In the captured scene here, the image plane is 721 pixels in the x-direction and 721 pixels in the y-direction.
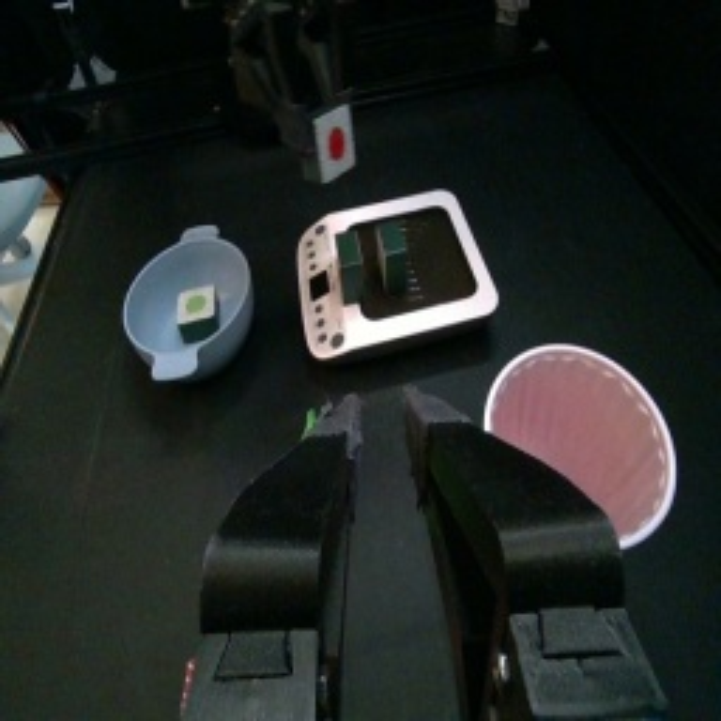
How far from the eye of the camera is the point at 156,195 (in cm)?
58.6

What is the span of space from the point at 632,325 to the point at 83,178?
2.330 feet

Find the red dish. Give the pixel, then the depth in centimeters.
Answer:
(584,440), 29.5 centimeters

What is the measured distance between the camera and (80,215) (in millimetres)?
580

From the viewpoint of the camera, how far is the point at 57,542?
13.63 inches

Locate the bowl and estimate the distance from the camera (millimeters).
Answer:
[192, 305], 432 millimeters

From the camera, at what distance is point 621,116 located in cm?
55.5

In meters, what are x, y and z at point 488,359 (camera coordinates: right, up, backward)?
(0.113, -0.001, -0.398)

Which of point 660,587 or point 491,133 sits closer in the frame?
point 660,587

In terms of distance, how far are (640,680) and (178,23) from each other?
86.4cm

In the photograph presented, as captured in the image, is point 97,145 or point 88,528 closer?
point 88,528

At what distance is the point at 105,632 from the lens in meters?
0.307

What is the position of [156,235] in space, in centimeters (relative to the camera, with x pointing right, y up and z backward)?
(-25.5, 11.4, -54.3)

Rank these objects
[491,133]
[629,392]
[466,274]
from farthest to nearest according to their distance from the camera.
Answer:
1. [491,133]
2. [466,274]
3. [629,392]

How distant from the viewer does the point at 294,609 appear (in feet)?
0.200

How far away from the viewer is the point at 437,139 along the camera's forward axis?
59.7cm

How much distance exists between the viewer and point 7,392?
1.417ft

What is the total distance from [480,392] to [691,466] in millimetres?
161

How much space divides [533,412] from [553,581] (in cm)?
25.5
